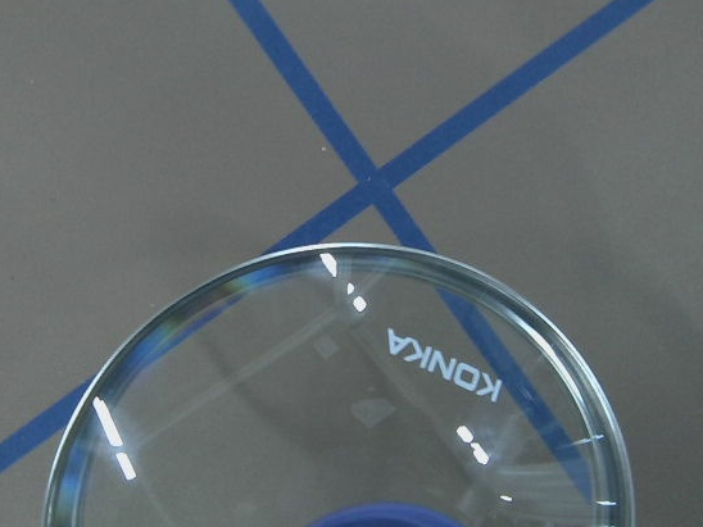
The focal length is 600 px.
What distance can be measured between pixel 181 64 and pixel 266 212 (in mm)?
67

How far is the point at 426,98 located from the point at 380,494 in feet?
0.52

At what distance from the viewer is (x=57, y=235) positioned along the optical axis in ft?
0.77

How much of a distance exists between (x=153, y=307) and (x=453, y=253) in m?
0.13

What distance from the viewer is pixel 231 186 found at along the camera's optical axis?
0.24 m

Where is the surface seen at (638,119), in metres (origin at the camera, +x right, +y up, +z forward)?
(0.121, 0.061, 0.256)

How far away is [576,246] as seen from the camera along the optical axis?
0.26m

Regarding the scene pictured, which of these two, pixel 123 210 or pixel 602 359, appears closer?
pixel 123 210

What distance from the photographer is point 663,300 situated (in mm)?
262

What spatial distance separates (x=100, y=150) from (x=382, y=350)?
0.14 meters

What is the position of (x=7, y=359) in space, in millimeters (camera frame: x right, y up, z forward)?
(-140, -39, 237)

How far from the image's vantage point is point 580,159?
255mm

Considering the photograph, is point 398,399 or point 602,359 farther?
point 602,359

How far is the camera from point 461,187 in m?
0.25

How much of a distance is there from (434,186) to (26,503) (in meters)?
0.21

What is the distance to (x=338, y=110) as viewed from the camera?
0.24m

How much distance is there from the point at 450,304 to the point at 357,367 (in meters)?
0.04

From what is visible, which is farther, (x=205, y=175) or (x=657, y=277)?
(x=657, y=277)

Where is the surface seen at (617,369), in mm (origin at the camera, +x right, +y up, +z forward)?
(116, -46, 262)

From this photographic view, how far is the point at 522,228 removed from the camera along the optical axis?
0.835ft

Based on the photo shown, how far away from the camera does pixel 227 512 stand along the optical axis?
0.22 m
